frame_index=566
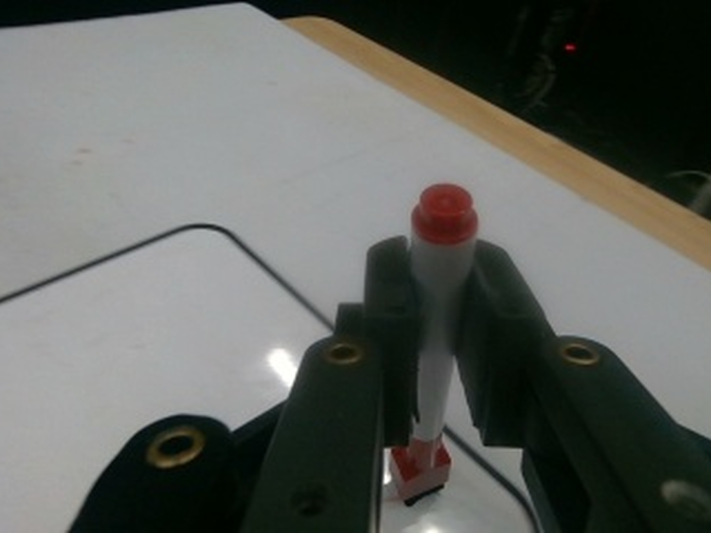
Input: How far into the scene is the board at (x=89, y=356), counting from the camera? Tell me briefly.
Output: The camera is 18.6 cm from the board at (x=89, y=356).
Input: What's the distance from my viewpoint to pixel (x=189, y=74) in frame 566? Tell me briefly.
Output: The camera is 37.0 cm from pixel (x=189, y=74) in frame 566.
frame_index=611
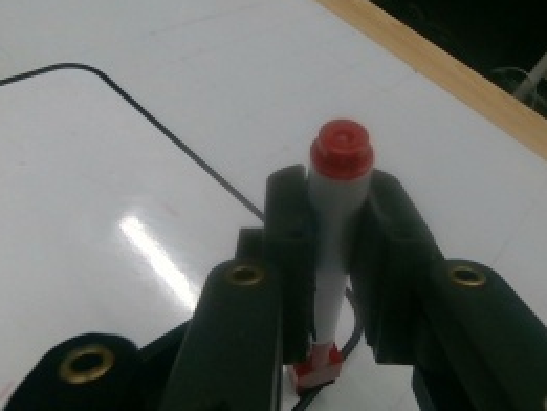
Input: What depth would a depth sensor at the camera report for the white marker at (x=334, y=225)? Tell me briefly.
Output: The white marker at (x=334, y=225) sits about 9.1 cm away.
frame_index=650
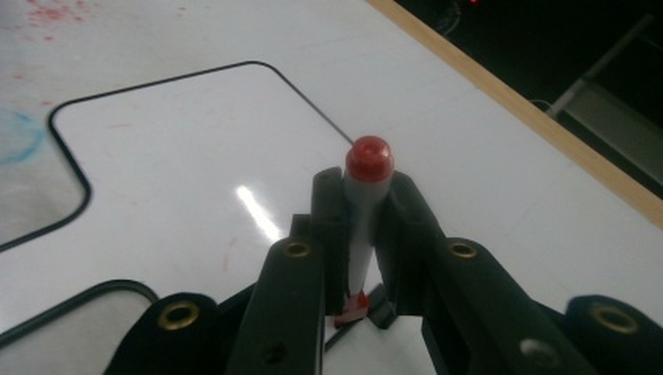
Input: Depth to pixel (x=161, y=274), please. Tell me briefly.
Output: Its depth is about 15.9 cm.
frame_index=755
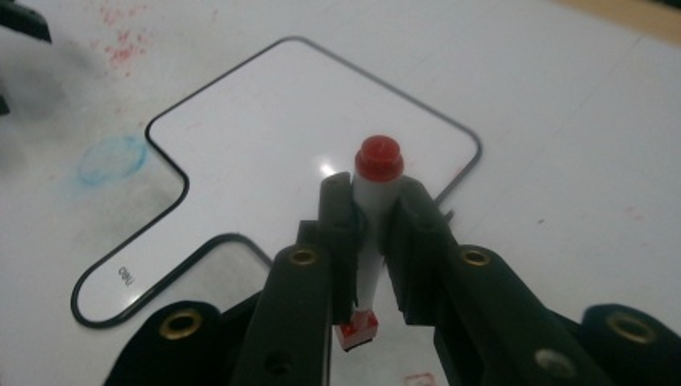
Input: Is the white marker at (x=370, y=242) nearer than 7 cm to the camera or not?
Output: no
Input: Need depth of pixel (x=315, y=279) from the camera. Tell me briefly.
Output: Around 6.6 cm.
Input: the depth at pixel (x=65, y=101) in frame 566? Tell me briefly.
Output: Close to 32.1 cm.
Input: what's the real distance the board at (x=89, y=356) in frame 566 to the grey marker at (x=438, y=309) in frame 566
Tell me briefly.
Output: ~15.0 cm
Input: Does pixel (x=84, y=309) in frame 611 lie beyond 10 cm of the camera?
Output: yes
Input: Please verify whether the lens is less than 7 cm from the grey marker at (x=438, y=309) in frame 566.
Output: no
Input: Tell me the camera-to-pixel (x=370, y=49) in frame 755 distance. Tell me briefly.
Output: It's about 30.9 cm away.
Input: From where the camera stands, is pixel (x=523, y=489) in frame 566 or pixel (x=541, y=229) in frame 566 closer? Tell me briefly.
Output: Pixel (x=523, y=489) in frame 566, by the look of it.
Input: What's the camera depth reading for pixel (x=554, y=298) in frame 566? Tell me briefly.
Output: Estimated at 23.8 cm.
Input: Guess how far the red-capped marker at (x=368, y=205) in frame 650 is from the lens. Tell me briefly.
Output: The camera is 9.0 cm from the red-capped marker at (x=368, y=205) in frame 650.
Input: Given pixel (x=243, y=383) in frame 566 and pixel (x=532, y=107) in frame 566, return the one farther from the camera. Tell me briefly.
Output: That would be pixel (x=532, y=107) in frame 566.
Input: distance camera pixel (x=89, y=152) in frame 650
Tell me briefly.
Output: The camera is 18.8 cm from pixel (x=89, y=152) in frame 650.
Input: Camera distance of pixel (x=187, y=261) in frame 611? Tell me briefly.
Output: Depth: 18.8 cm.
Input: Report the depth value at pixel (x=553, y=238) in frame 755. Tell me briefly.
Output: Roughly 20.4 cm.
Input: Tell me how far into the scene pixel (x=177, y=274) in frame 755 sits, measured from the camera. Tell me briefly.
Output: Pixel (x=177, y=274) in frame 755 sits about 20.0 cm away.
